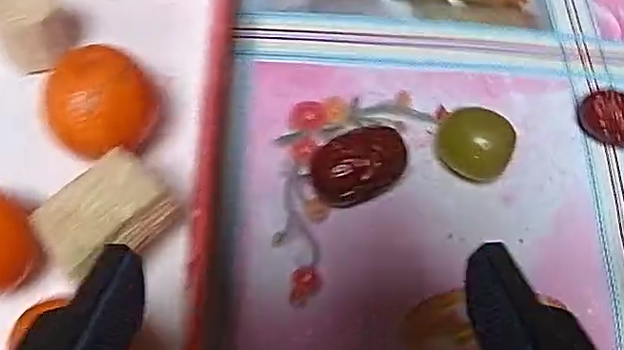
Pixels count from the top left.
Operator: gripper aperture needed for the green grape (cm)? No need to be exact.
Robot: 3 cm
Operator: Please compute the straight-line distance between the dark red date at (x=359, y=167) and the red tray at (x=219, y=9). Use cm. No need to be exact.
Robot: 7 cm
